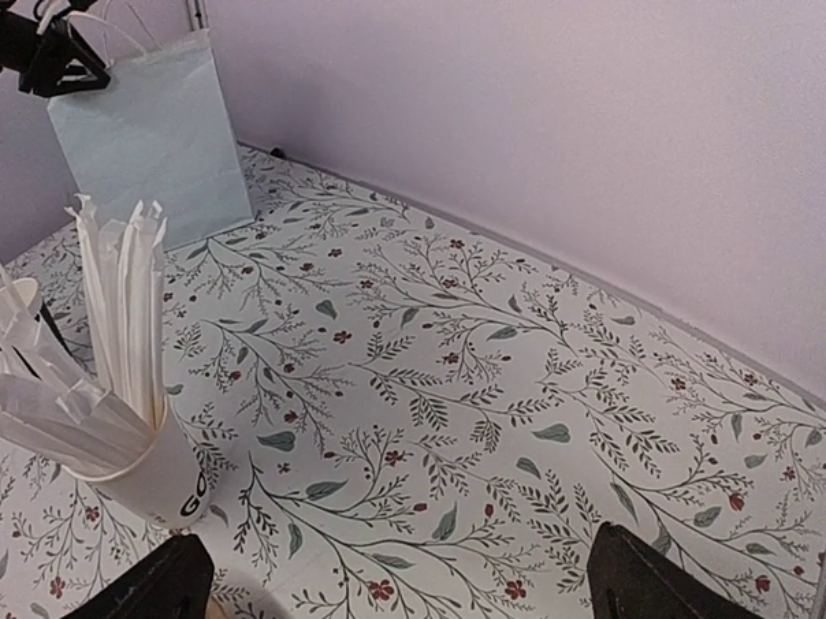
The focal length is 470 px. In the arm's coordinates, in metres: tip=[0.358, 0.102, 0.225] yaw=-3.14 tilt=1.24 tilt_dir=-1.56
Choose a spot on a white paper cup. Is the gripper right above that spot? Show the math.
White paper cup: at (164, 488)
Where the gripper would land: below the image
Offset right in the image ≈ -0.155 m
Offset up in the image ≈ 0.090 m
Image right, in the arm's axes = (cos(yaw), sin(yaw)) = (cos(-3.14), sin(-3.14)) = (-1.000, -0.002)
Image up, in the arm's axes = (-sin(yaw), cos(yaw)) = (0.002, -1.000)
Move = offset right × image right + offset up × image up = -0.155 × (-1.000, -0.002) + 0.090 × (0.002, -1.000) = (0.155, -0.090) m
Goal = tip + move = (0.358, 0.102) + (0.155, -0.090) = (0.513, 0.012) m
Distance to move = √(0.155² + (-0.090)²) = 0.179 m
Lined up (within 0.02 m)? 0.179 ≥ 0.02, so no
